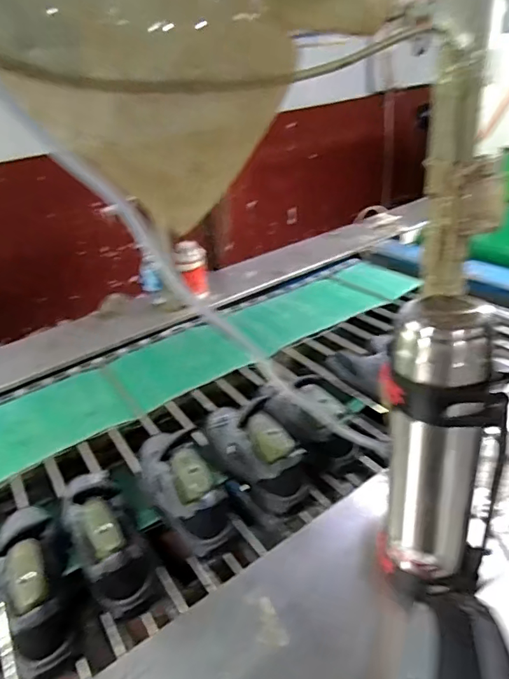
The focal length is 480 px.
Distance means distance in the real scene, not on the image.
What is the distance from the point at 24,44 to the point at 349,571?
2.340 ft

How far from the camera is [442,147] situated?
55.8cm

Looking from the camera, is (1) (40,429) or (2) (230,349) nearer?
(1) (40,429)

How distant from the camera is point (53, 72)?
0.282 m

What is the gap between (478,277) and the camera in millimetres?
1502

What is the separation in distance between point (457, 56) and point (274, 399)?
23.69 inches

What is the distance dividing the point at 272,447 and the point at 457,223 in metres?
0.440

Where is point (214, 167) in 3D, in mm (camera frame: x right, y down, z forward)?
(-32, -137, 379)

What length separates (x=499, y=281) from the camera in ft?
4.797

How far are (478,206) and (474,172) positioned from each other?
0.139ft

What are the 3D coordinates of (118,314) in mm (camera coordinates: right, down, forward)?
(-405, -77, 1434)

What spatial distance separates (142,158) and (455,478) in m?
0.475

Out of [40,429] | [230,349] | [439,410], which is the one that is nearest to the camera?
[439,410]

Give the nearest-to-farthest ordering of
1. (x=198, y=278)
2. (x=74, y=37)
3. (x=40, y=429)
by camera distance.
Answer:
(x=74, y=37) < (x=40, y=429) < (x=198, y=278)

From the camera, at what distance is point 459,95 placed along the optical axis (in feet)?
1.738

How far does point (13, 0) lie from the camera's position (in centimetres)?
25.7

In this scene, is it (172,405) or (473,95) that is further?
(172,405)

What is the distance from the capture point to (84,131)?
31.1cm

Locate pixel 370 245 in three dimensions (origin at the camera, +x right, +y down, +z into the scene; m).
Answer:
(0.440, -0.357, 1.809)

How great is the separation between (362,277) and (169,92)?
1358 mm

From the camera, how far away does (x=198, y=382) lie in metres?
1.182

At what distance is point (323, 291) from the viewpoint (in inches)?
61.49

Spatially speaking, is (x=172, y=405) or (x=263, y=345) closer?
(x=172, y=405)
